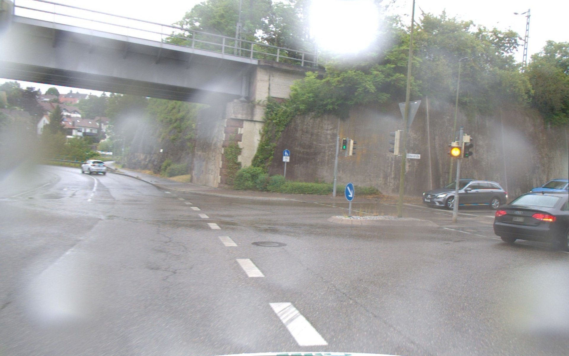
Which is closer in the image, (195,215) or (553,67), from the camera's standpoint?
(195,215)

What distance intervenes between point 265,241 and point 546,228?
666cm

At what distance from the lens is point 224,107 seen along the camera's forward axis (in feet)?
107

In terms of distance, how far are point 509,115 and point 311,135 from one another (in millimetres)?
13277

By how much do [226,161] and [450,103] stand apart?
14.6 metres

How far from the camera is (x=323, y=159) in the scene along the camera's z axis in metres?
29.8

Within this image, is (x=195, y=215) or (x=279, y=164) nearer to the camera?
(x=195, y=215)

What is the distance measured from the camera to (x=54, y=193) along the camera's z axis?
85.9ft

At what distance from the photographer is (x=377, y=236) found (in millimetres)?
12821

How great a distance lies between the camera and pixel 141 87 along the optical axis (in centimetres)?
3220

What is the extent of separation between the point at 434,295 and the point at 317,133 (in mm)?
23913

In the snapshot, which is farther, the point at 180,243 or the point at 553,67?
the point at 553,67

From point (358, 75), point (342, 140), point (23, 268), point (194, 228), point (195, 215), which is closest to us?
point (23, 268)

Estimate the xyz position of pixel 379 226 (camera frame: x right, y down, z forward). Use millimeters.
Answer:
(2919, 1592, 15503)

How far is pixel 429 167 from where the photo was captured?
28509mm

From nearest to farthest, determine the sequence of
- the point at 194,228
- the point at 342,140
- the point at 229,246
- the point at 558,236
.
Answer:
1. the point at 229,246
2. the point at 558,236
3. the point at 194,228
4. the point at 342,140

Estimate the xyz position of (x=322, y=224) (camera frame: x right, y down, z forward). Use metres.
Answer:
(1.06, 1.50, 15.33)

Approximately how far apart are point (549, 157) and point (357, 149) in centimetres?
1395

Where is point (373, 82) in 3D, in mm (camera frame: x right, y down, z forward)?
(4895, -5063, 27617)

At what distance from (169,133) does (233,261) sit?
4545 cm

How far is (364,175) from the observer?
95.1 feet

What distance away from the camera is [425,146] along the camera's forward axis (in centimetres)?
2869

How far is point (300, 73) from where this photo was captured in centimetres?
3261
